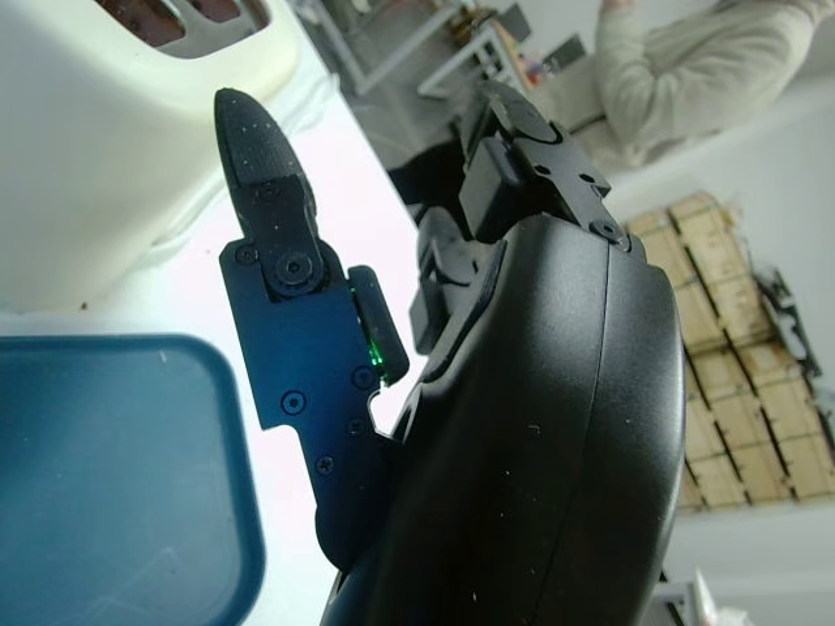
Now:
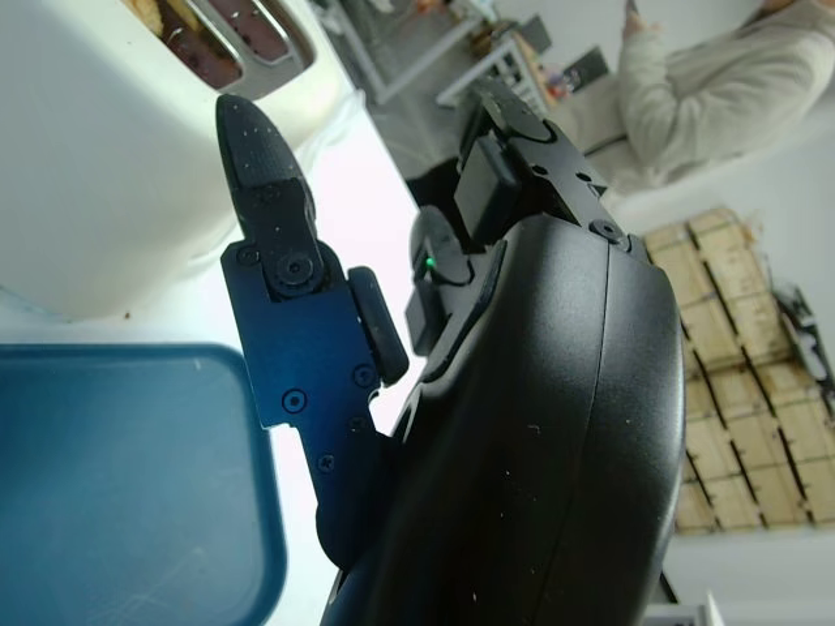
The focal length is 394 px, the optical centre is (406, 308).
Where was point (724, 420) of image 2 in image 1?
[708, 401]
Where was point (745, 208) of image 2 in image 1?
[724, 192]
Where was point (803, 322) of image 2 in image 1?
[782, 303]
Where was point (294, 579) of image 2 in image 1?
[272, 576]
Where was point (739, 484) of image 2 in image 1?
[723, 463]
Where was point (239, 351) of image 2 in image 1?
[212, 343]
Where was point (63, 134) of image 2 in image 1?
out of view
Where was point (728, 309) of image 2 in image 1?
[710, 293]
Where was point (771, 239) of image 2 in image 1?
[750, 222]
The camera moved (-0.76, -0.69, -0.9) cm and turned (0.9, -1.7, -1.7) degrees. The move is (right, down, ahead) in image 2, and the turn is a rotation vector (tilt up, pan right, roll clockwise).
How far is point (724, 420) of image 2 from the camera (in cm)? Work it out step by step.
Match in image 1: (708, 401)
Lens distortion: small
With the camera's turn undone = (708, 401) rotated by (-0.9, 1.7, 1.7) degrees = (725, 419)
Shift in x = 725 - 724 = 1 px, too small to triangulate
Estimated depth ≈ 283.6 cm
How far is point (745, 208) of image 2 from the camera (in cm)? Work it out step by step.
Match in image 1: (724, 192)
Lens distortion: small
With the camera's turn undone = (724, 192) rotated by (-0.9, 1.7, 1.7) degrees = (746, 206)
Shift in y = 206 - 208 = -2 px, too small to triangulate
Estimated depth ≈ 273.1 cm
